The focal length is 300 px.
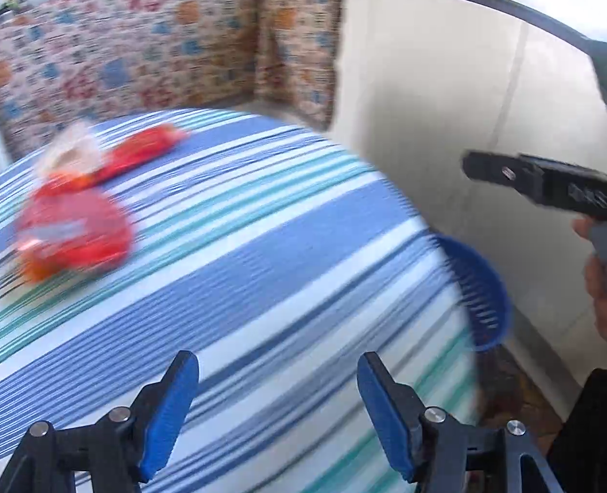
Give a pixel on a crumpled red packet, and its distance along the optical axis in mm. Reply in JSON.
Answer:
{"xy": [73, 231], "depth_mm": 147}

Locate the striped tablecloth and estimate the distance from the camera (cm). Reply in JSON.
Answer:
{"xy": [282, 240], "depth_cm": 20.7}

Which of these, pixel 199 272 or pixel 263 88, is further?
pixel 263 88

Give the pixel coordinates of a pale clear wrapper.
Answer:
[69, 148]

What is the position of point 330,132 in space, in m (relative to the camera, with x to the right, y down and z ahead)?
(0.098, -0.389, 0.969)

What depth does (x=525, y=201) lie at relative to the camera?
518 mm

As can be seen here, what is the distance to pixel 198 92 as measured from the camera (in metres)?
0.890

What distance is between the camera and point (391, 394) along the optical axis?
8.1 cm

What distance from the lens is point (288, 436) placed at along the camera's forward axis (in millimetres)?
118

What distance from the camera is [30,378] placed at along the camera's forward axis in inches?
4.29

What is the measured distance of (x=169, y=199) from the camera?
0.232 meters

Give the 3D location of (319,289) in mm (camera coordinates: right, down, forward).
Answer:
(10, 26, 181)

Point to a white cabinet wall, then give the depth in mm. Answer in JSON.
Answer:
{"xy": [452, 110], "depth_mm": 582}

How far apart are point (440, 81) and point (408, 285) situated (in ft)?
2.018

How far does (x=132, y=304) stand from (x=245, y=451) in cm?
11.0

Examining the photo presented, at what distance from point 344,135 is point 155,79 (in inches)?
25.29

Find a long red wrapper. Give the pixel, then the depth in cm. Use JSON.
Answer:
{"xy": [141, 148], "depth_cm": 26.1}

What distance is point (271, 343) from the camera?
152 millimetres

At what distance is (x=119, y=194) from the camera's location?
236 millimetres

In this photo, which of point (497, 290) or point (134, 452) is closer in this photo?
point (134, 452)

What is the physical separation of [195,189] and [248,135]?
11.7 cm

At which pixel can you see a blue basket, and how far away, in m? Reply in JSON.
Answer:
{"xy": [481, 299], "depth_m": 0.519}
